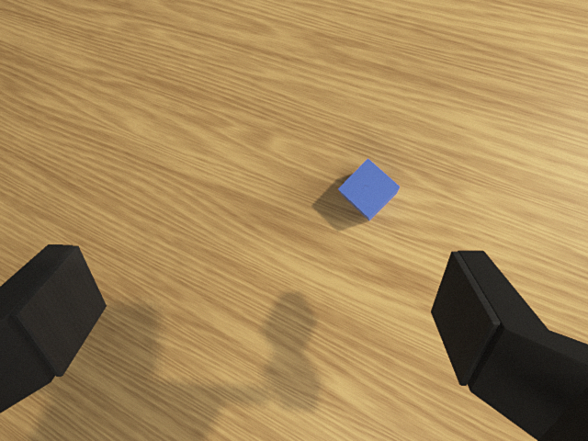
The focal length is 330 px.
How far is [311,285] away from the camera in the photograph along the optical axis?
6.94 inches

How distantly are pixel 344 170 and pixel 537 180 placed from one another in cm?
9.0

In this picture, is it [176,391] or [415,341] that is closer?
[415,341]

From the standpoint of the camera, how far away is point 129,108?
211 mm

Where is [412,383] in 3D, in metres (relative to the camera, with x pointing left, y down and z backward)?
(-0.058, 0.079, -0.161)

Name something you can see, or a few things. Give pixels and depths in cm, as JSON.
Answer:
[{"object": "block", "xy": [368, 189], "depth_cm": 15.4}]

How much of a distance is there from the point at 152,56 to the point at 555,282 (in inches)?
9.98

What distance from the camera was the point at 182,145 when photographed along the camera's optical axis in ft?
0.66

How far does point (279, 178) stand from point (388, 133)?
62mm

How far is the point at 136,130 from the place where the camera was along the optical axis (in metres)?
0.21

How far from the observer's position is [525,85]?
0.16 meters

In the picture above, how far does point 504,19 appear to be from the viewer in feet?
0.54

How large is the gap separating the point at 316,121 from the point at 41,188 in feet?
0.62

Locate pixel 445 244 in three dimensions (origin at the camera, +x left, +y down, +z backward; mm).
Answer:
(-74, 12, -163)

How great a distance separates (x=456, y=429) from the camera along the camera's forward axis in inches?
6.13

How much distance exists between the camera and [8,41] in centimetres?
23.9

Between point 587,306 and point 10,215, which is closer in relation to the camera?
point 587,306

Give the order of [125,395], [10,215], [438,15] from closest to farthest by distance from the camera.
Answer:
[438,15] < [125,395] < [10,215]
